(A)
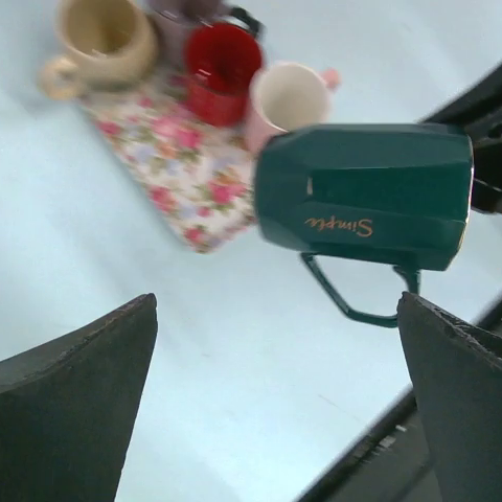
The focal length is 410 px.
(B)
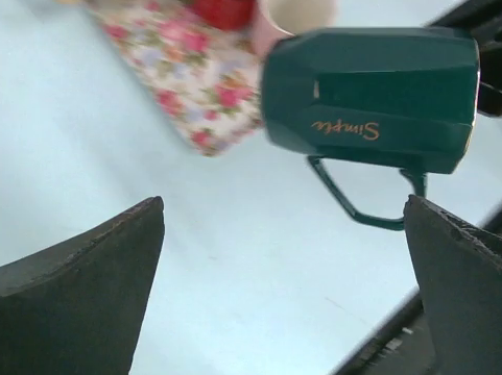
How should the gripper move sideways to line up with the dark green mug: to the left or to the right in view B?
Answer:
right
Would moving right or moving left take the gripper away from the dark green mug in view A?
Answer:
left
